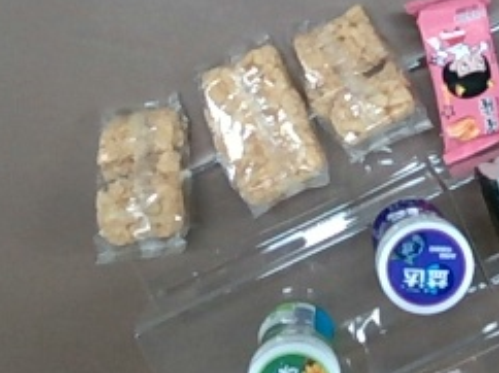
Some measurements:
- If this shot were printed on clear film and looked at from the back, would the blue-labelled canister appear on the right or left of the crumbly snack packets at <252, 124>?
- Left.
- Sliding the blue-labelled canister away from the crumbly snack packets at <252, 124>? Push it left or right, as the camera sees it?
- Right.
